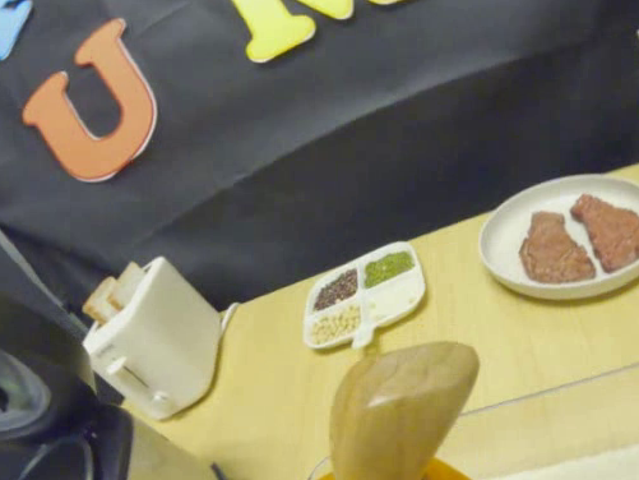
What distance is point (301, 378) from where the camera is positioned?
17.39 inches

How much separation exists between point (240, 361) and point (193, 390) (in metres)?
0.08

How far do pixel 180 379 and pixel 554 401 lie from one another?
44.1cm

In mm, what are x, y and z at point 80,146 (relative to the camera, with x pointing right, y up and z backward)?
(-478, 228, -700)

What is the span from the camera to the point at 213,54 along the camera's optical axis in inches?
24.17

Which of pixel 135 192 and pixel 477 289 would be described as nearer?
pixel 477 289

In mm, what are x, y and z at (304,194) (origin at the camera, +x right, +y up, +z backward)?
(-27, 87, -688)

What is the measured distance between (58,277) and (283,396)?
2.372ft

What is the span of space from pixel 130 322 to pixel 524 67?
2.214 ft

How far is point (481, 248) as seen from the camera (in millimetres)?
416

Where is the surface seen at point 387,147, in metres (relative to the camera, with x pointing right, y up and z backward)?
(0.102, 0.168, -0.629)

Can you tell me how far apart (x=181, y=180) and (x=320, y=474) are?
0.60 metres

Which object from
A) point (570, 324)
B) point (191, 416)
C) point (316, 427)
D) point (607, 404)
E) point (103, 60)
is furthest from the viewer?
point (103, 60)

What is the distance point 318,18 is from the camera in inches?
22.22

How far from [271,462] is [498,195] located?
55.3cm

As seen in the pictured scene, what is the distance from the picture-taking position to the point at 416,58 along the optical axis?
1.832 ft

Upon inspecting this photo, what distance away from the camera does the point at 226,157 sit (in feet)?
2.24

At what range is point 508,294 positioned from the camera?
1.240 ft

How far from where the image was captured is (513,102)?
21.66 inches

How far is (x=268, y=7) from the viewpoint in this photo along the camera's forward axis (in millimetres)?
568

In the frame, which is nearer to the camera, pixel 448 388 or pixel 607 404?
pixel 448 388

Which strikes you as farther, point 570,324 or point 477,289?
point 477,289

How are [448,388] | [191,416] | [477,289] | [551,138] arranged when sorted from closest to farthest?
[448,388] → [477,289] → [191,416] → [551,138]
